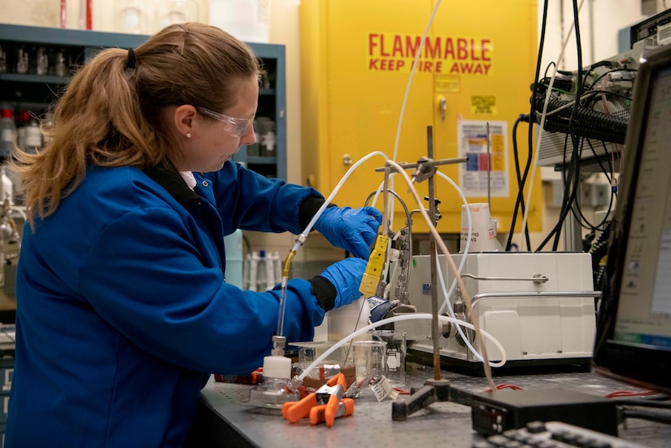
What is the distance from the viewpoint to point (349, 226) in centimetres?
147

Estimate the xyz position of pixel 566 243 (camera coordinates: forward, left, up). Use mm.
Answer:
(2027, -737, -64)

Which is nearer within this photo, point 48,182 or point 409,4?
point 48,182

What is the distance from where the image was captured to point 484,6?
315 cm

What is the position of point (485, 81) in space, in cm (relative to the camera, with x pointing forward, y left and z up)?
(316, -75, 71)

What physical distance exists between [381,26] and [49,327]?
7.74 feet

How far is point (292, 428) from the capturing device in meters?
0.86

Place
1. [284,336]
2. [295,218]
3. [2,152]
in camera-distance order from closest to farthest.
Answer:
[284,336] < [295,218] < [2,152]

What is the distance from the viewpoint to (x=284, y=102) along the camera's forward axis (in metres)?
3.01

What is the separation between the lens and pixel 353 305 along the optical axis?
1219 millimetres

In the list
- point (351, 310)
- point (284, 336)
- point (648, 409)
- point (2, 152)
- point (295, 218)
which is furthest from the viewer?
point (2, 152)

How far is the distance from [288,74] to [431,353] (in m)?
2.33

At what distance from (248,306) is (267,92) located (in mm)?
2203

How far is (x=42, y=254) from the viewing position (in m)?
1.03

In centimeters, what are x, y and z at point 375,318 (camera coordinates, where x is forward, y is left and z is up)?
(122, -8, -18)

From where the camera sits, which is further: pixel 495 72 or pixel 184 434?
pixel 495 72

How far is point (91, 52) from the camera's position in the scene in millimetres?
2811

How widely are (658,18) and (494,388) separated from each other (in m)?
1.01

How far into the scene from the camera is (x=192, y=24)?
1.21m

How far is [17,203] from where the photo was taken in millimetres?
2744

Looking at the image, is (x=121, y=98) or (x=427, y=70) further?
(x=427, y=70)

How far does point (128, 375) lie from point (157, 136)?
1.40ft

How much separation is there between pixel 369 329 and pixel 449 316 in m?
0.24
